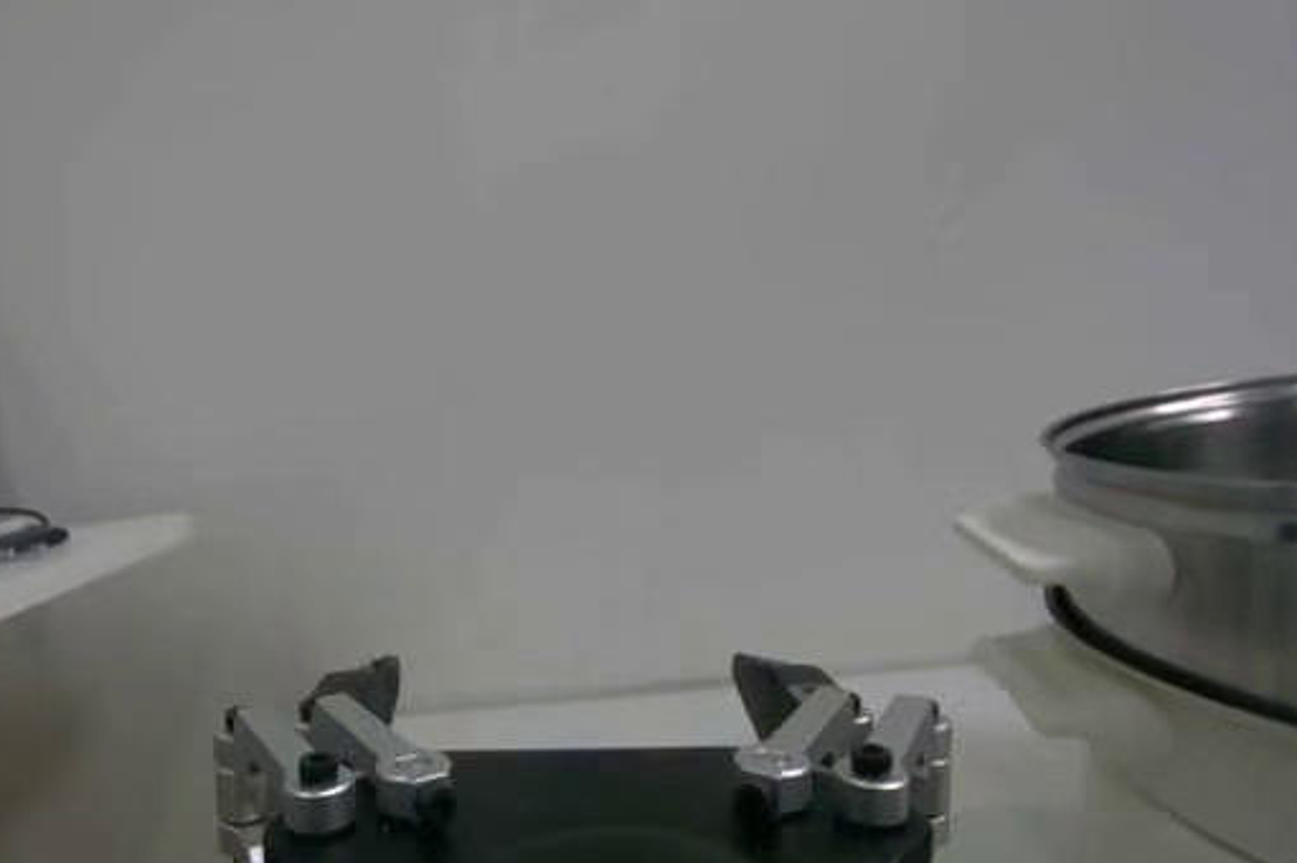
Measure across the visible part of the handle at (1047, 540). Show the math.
Real span ≈ 8.2 cm
Edges: (972, 512), (1171, 588)
Span in the image = √((1171 - 972)² + (588 - 512)²) = 213 px
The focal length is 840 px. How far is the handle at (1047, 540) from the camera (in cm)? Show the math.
Distance = focal length · real span / span in the image = 840 · 8.2 / 213 = 32.3 cm
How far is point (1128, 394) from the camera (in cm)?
60.6
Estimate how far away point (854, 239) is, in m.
0.620
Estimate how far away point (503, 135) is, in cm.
64.5
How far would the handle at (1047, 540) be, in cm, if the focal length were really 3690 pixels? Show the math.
Distance = focal length · real span / span in the image = 3690 · 8.2 / 213 = 142.1 cm
